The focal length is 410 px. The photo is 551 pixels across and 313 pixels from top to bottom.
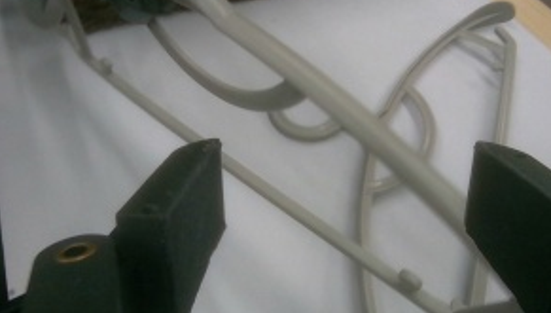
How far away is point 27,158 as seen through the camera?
296mm

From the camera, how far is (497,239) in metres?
0.086

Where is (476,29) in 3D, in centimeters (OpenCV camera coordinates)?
(20.8, -13.1, 40.4)

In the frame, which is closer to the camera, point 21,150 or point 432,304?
point 432,304

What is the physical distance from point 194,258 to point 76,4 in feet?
1.090

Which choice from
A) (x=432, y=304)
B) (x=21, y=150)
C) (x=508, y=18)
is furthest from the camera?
(x=508, y=18)

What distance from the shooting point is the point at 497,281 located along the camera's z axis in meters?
0.256

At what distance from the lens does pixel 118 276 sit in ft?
0.207

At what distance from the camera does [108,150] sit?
0.993 feet

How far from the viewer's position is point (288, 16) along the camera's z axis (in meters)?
0.398

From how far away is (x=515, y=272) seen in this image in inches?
3.12

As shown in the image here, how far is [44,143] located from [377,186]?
0.238 metres

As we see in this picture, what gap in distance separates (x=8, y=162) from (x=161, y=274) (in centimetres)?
27.6

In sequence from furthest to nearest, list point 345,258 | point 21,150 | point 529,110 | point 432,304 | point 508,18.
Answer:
1. point 508,18
2. point 529,110
3. point 21,150
4. point 345,258
5. point 432,304

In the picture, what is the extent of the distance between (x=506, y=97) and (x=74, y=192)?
33.9cm

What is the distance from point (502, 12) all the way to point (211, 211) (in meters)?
0.424

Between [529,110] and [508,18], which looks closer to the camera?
[529,110]

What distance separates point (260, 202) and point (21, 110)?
0.192 meters

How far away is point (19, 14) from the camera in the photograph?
37.5cm

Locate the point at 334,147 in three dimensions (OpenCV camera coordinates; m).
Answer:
(0.046, -0.007, 0.314)

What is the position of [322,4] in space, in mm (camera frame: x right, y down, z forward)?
(49, -155, 412)

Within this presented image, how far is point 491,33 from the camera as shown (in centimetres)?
40.4

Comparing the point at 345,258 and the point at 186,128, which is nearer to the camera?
the point at 345,258
